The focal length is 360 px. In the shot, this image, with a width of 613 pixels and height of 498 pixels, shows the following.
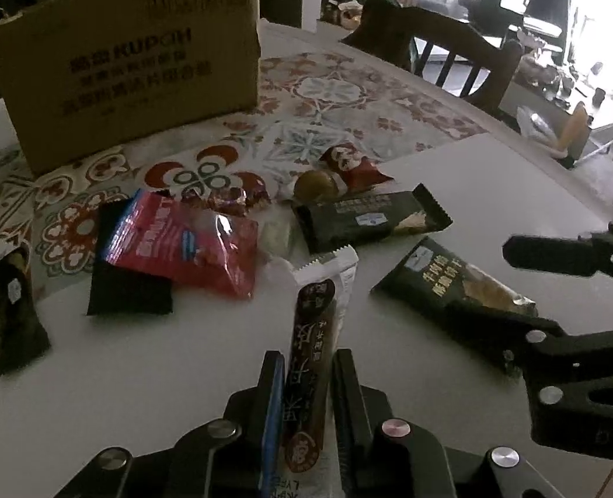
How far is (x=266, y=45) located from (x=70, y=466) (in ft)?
1.884

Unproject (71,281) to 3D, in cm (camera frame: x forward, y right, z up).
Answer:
(18.3, -14.2, -1.8)

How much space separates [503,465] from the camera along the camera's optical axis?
0.188 ft

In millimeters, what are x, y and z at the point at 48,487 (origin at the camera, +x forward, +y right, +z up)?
(103, -117, -105)

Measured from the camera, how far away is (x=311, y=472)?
0.095m

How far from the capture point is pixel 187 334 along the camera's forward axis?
0.542 ft

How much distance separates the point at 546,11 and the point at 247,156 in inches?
173.24

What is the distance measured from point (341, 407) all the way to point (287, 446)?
27 mm

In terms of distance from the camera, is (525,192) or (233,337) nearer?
(233,337)

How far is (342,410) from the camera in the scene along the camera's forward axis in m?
0.087

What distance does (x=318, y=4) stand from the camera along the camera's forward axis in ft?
7.170

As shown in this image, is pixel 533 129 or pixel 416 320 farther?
pixel 533 129

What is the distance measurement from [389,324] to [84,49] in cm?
29.3

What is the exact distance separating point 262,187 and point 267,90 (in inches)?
7.08

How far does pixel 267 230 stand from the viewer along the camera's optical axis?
203mm

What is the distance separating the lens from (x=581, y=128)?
1.274 metres

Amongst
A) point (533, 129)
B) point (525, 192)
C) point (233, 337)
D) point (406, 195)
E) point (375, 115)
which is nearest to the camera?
point (233, 337)

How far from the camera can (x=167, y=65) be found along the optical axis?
258 millimetres

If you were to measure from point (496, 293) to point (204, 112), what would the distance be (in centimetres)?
28.3

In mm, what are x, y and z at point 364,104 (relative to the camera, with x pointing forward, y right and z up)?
(351, 60, 152)

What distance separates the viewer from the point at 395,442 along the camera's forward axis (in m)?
0.070

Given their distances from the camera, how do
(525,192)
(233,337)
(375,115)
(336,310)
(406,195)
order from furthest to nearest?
(375,115) → (525,192) → (406,195) → (233,337) → (336,310)

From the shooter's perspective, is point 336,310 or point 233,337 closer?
point 336,310
